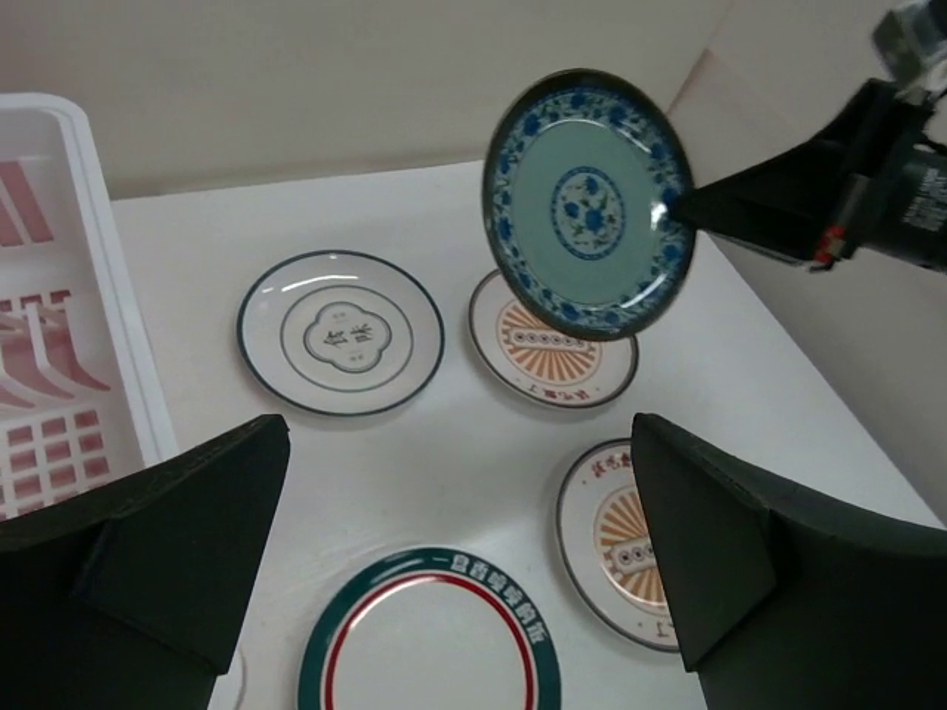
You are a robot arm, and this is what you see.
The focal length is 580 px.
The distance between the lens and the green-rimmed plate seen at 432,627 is 40.7 cm.
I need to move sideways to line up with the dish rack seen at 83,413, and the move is 27.9 cm to the left.
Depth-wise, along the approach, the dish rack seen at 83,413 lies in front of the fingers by 15.2 cm.
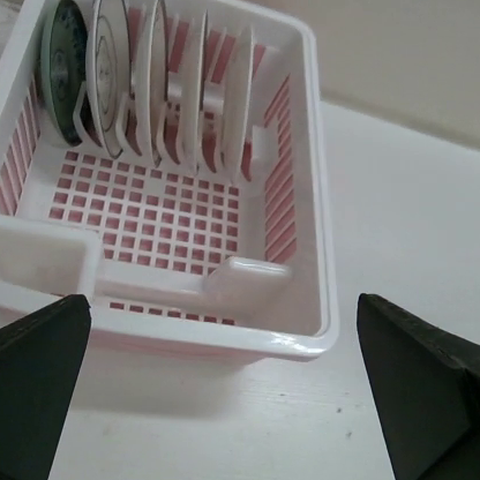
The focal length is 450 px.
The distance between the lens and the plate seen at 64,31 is 44.5 cm.
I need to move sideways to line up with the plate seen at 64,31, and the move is 16.5 cm to the left.
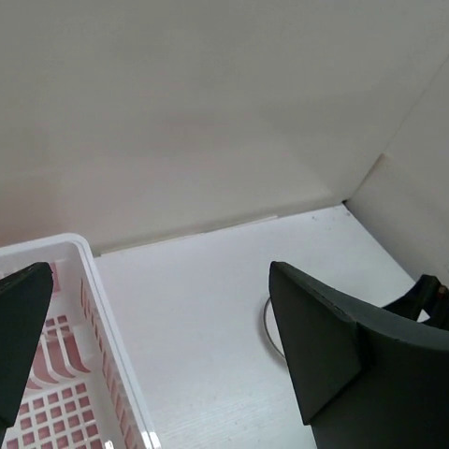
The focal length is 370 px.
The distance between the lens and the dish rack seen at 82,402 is 51.6 cm.
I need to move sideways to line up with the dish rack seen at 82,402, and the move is 12.0 cm to the left.
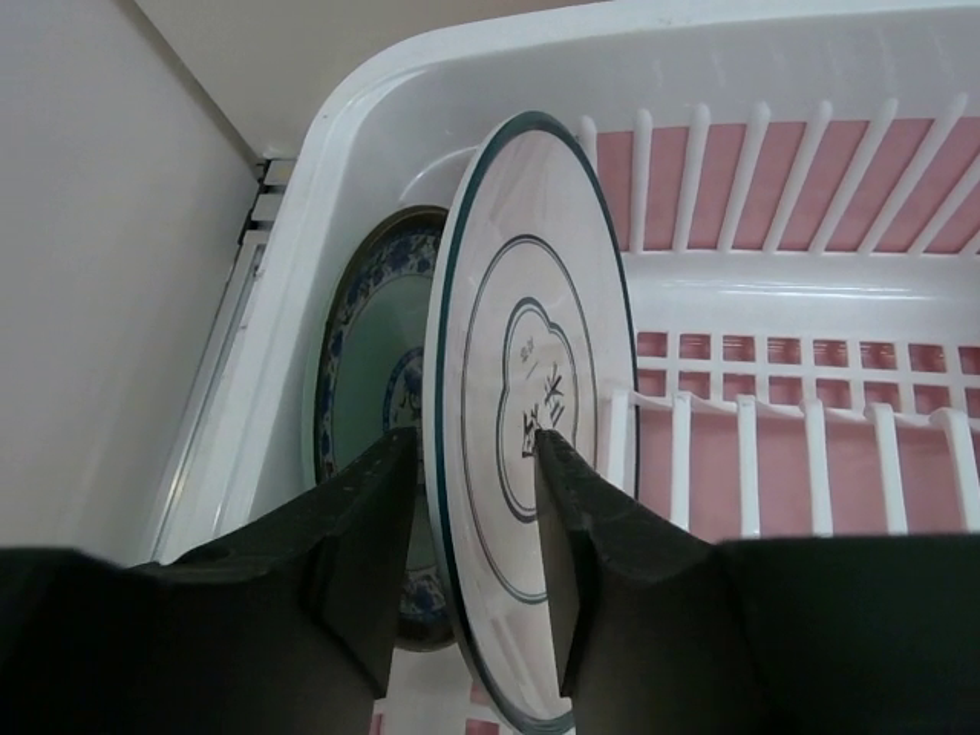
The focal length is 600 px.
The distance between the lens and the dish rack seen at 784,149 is 21.7 cm.
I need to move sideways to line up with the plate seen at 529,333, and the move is 1.6 cm to the right.
